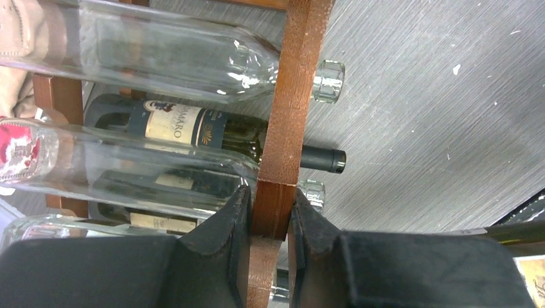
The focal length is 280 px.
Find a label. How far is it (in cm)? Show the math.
Location: (165, 121)
Opposite edges: (131, 115), (223, 131)
Span in the image = √((223 - 131)² + (131 - 115)²) = 93 px
Real span ≈ 9.9 cm
Distance = focal length · real span / span in the image = 280 · 9.9 / 93 = 29.8 cm
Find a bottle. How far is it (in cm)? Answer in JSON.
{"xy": [148, 49], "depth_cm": 19.8}
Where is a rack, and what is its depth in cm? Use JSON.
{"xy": [57, 90], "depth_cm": 22.5}
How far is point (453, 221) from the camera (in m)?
0.38
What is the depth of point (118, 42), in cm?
19.9
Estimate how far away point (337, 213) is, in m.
0.39
